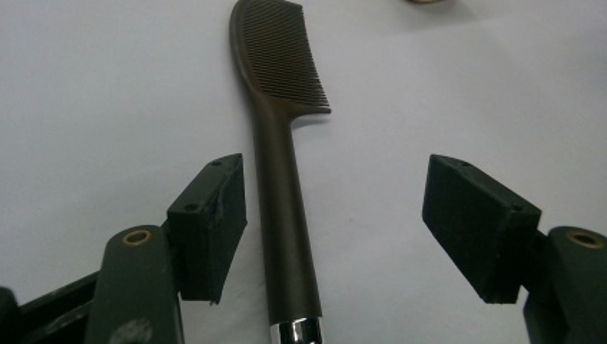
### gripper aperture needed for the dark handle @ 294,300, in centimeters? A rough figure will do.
2

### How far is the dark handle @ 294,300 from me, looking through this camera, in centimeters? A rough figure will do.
11

